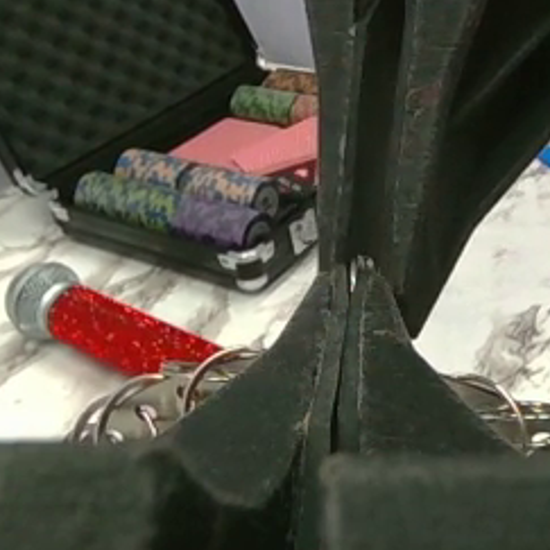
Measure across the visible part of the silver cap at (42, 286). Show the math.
Physical span: about 4.7 cm
Opposite edges: (20, 329), (55, 263)
Span in the image = sqrt((55 - 20)^2 + (329 - 263)^2) = 75 px
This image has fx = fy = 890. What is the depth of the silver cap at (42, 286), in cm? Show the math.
Depth = focal length * physical span / span in the image = 890 * 4.7 / 75 = 55.8 cm
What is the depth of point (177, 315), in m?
0.611
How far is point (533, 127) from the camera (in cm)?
18.8
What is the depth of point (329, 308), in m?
0.126
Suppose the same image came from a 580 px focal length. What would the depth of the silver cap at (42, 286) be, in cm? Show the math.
Depth = focal length * physical span / span in the image = 580 * 4.7 / 75 = 36.3 cm
